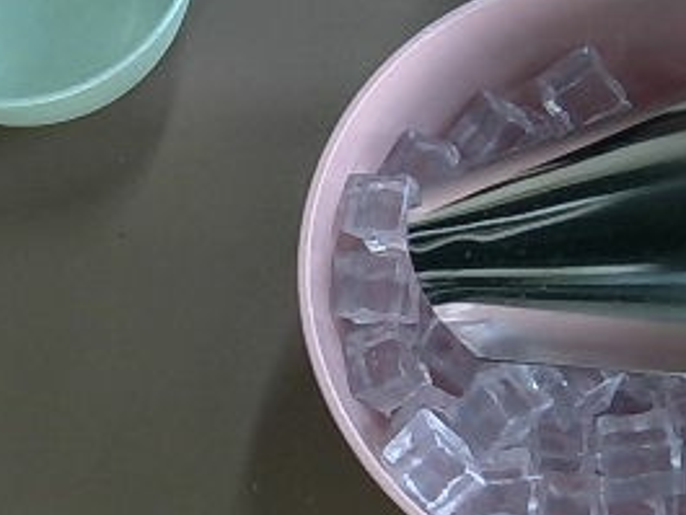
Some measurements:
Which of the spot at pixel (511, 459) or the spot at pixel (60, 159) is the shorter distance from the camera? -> The spot at pixel (511, 459)
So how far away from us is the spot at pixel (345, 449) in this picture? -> 16.9 in
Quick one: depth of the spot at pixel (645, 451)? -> 14.6 in
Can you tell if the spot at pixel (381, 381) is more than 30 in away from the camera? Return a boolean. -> False
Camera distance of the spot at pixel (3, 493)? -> 16.6 in
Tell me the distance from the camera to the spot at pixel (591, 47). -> 16.1 in
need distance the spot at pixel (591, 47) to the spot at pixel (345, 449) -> 6.4 in
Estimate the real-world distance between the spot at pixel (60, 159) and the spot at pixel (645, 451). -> 9.7 in
